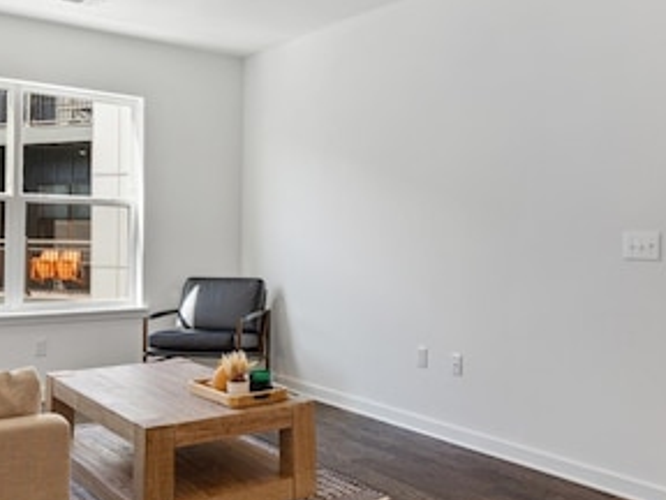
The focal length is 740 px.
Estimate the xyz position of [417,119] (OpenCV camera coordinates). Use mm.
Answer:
(494, -761, 4312)

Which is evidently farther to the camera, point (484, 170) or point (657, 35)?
point (484, 170)

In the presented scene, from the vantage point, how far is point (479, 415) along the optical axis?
393cm

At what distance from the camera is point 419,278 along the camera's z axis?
14.2ft

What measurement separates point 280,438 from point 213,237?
2863mm

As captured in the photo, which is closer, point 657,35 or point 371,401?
point 657,35

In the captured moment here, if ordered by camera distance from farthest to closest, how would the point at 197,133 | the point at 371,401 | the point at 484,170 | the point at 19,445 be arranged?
the point at 197,133 → the point at 371,401 → the point at 484,170 → the point at 19,445

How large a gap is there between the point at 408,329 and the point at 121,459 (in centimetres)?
178

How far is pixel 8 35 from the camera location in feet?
15.9

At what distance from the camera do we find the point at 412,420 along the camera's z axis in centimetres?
435

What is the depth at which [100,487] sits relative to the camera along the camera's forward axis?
3.14 meters

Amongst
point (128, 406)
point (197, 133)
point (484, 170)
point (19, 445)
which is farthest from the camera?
point (197, 133)

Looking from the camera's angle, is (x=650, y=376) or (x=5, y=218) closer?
(x=650, y=376)

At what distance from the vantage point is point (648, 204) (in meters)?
3.15

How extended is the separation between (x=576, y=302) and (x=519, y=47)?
130 centimetres

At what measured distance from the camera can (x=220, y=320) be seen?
17.3 feet

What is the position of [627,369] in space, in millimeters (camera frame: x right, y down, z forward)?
(1298, 524, 3238)

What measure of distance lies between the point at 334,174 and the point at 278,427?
7.58ft

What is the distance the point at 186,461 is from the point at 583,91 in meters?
2.49

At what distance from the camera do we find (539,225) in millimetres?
3608

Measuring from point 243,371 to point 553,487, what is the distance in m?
1.51

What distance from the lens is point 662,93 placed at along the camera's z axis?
3.10m

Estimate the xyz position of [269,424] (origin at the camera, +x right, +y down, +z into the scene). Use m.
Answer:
(-0.26, 0.72, 3.04)
